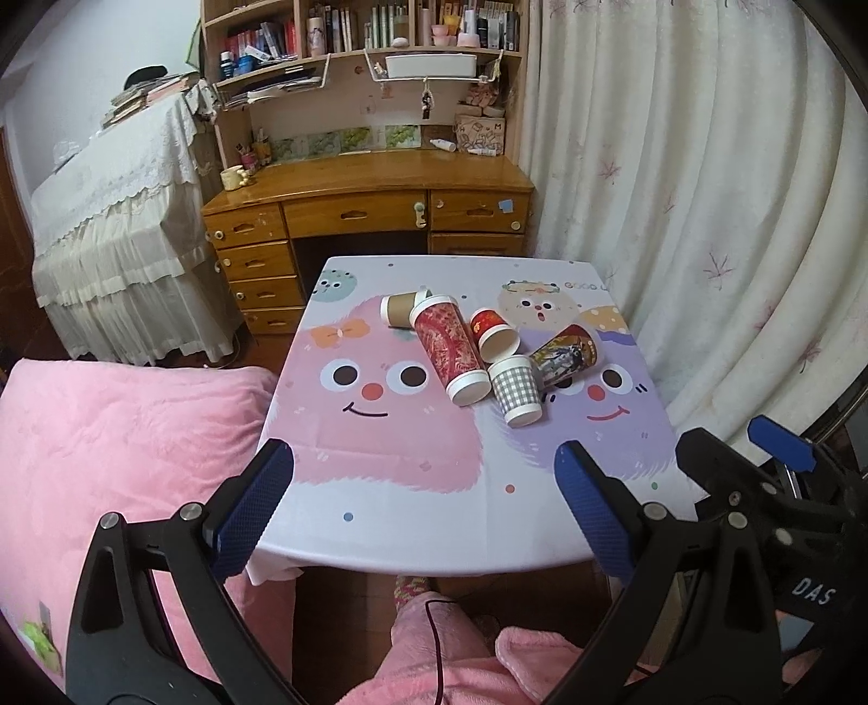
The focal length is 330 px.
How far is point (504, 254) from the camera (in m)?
1.208
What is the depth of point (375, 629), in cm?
74.2
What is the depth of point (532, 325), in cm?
64.4
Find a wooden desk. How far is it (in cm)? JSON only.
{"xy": [369, 206], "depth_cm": 107.4}
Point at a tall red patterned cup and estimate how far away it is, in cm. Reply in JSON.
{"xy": [449, 347], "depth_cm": 50.8}
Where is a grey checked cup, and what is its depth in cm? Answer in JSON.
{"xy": [514, 389], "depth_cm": 46.6}
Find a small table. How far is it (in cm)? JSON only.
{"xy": [391, 488], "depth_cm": 42.7}
